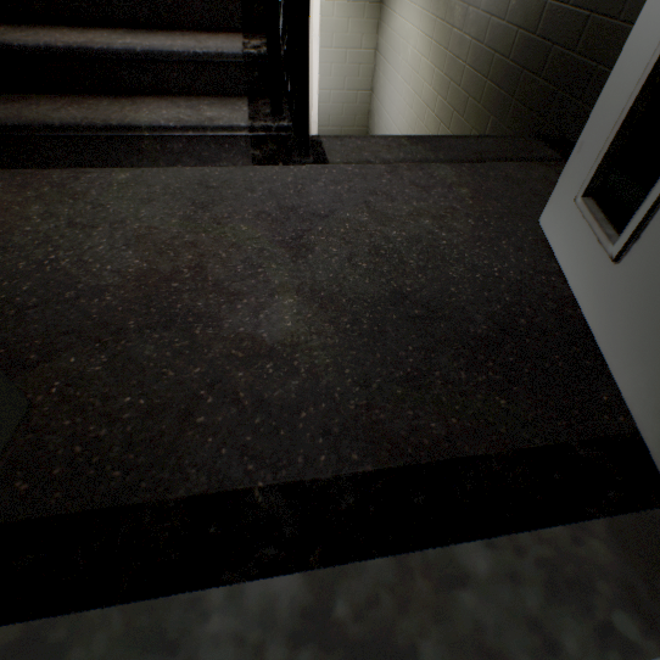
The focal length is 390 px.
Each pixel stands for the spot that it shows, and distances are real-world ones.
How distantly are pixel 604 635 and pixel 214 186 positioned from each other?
163 centimetres

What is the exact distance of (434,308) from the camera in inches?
43.5

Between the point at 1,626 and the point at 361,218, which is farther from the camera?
the point at 361,218

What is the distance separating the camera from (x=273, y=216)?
4.56ft

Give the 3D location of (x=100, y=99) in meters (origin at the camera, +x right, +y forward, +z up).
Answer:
(-0.94, 1.60, 0.95)

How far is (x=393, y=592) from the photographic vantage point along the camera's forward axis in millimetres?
648

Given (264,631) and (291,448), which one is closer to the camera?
(264,631)

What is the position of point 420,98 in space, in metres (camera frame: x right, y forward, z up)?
(0.93, 3.89, 2.37)

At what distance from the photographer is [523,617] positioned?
0.63 meters

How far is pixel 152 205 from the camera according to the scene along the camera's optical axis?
4.59 feet

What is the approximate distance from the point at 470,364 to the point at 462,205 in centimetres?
81

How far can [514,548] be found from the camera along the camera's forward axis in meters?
0.70

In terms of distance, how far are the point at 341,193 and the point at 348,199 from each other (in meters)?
0.05

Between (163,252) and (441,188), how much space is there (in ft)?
3.63

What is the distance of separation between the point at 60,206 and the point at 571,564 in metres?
1.74

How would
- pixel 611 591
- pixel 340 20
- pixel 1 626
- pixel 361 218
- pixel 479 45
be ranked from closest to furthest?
pixel 1 626, pixel 611 591, pixel 361 218, pixel 479 45, pixel 340 20

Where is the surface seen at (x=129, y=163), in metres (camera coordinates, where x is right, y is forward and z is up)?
(-0.80, 1.57, 0.67)

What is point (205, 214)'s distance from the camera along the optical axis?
137cm

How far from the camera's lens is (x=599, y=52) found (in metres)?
1.80

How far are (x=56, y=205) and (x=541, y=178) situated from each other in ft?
6.36

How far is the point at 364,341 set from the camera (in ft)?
3.31

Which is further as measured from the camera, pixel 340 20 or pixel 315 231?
pixel 340 20

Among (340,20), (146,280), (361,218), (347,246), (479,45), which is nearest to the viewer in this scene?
(146,280)
